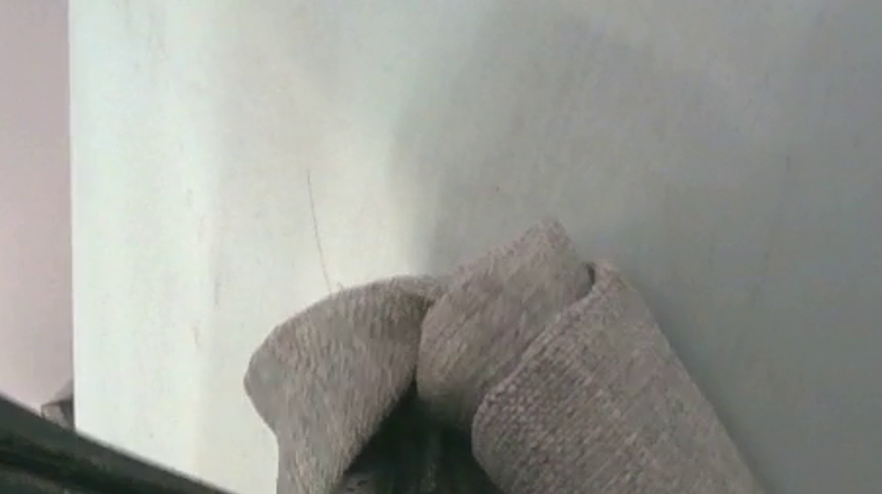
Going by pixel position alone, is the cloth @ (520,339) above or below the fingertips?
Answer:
In the frame, the cloth @ (520,339) is above the fingertips.
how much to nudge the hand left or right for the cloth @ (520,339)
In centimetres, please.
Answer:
The left-right offset of the cloth @ (520,339) with respect to the end effector is 1.4 cm right.
